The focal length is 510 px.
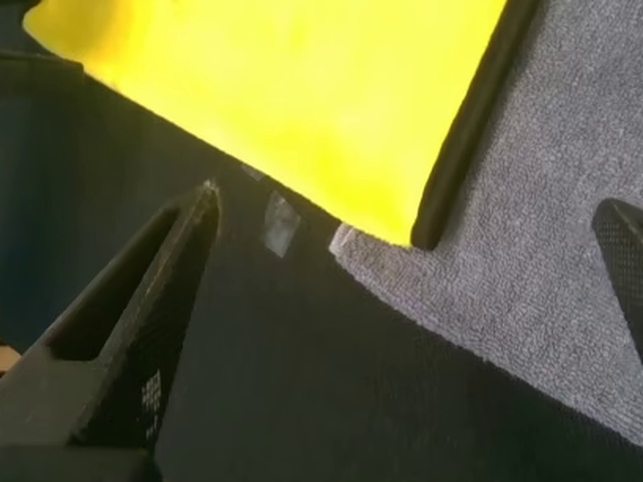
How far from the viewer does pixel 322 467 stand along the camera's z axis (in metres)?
0.25

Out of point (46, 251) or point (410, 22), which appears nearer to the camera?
point (410, 22)

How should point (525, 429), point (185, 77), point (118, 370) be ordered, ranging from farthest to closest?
1. point (185, 77)
2. point (525, 429)
3. point (118, 370)

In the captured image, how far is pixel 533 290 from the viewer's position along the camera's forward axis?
0.605 ft

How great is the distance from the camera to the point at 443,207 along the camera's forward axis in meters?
0.20

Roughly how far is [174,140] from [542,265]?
20.5cm

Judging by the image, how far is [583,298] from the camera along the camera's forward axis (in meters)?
0.17

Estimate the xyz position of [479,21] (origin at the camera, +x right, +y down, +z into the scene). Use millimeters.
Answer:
(59, -82, 184)

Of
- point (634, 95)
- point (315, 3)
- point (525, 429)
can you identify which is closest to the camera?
point (634, 95)

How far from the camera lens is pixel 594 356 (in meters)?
0.17

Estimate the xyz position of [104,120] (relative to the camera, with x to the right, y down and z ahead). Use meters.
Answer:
(-0.131, -0.074, 0.321)

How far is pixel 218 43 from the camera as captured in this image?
0.26 meters

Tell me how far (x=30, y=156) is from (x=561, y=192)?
345 millimetres

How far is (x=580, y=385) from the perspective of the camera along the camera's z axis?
0.18 meters

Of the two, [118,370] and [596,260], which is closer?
[118,370]

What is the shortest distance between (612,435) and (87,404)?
0.18 m

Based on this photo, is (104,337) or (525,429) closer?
(104,337)

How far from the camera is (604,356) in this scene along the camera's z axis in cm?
17.2

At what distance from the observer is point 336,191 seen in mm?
223

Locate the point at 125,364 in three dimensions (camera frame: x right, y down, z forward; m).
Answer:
(-0.030, 0.019, 0.081)

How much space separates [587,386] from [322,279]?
0.390 ft

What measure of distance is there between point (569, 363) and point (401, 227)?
80 mm

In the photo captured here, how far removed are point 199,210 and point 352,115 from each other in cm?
12.0
